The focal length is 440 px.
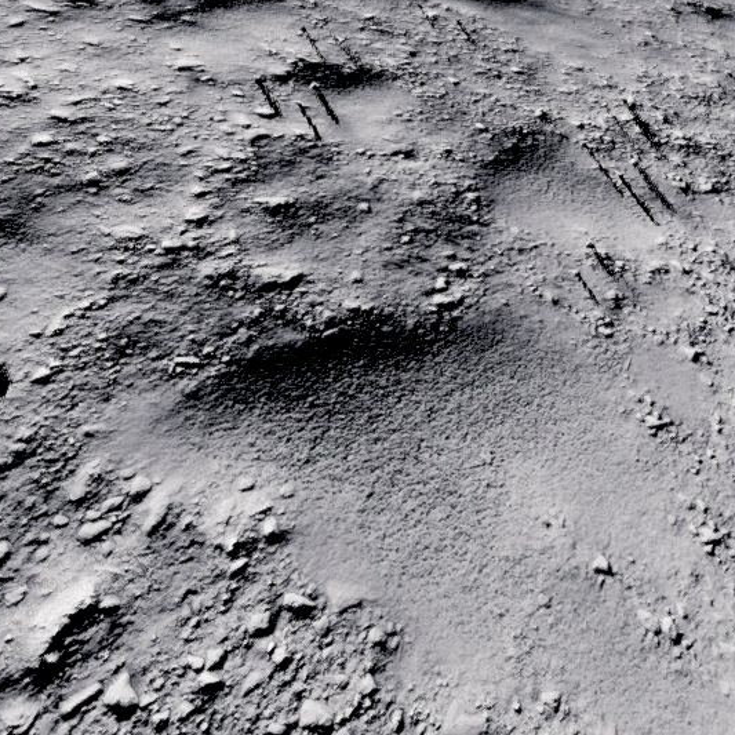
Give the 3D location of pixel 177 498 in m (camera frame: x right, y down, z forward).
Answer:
(-0.47, 0.33, 1.12)

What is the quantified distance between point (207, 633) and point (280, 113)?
86.8 inches

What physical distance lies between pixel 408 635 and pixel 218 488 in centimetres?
58

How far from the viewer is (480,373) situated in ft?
4.89

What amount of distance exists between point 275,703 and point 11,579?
629 millimetres

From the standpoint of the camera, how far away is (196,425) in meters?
1.24

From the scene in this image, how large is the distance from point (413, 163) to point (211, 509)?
5.98ft

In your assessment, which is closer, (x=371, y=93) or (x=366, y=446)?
(x=366, y=446)

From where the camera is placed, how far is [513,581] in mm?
1129

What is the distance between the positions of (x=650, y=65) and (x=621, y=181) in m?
2.15

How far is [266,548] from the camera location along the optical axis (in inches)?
43.0

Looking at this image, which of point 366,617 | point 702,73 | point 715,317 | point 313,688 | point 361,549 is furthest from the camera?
point 702,73

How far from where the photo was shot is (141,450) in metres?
1.18

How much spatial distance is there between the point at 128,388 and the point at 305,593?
740 millimetres

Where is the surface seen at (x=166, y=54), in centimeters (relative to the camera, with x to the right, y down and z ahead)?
(-104, -163, 230)

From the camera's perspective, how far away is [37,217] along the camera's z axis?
1.57 metres

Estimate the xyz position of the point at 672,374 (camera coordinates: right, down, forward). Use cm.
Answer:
(115, 2, 162)

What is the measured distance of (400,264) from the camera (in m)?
1.73

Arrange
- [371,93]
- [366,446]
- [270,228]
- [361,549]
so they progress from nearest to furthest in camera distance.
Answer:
[361,549] → [366,446] → [270,228] → [371,93]

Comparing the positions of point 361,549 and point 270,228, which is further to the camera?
point 270,228

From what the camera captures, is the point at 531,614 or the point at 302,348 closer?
the point at 531,614

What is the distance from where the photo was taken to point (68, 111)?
6.30 feet

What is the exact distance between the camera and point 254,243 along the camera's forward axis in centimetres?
167
